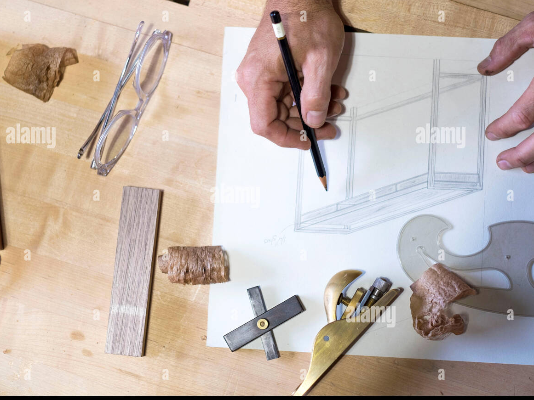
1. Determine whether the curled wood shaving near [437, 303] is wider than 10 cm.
no
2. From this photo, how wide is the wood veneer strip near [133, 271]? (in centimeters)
3.3 cm
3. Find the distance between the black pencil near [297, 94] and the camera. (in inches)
18.6 in
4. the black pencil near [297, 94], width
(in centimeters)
0.7 cm
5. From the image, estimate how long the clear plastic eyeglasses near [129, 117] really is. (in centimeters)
14.6 cm
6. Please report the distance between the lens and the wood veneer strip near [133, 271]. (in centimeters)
51.7 cm
